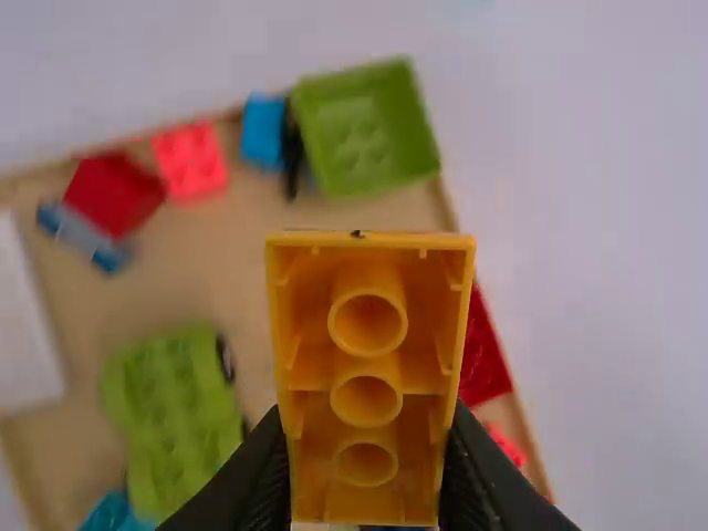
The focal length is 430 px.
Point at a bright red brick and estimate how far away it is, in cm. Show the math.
Position in the image: (190, 160)
Edge pixels: (180, 126), (202, 198)
Apparent span = √((202 - 180)² + (198 - 126)²) = 75 px
Real span ≈ 3.9 cm
Depth = focal length · real span / apparent span = 430 · 3.9 / 75 = 22.4 cm
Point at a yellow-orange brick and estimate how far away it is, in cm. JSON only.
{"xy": [372, 443], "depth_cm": 8.4}
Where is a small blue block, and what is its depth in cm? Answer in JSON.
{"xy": [262, 131], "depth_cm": 22.3}
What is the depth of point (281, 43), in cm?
25.9
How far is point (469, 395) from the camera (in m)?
0.249
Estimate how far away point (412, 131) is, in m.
0.229
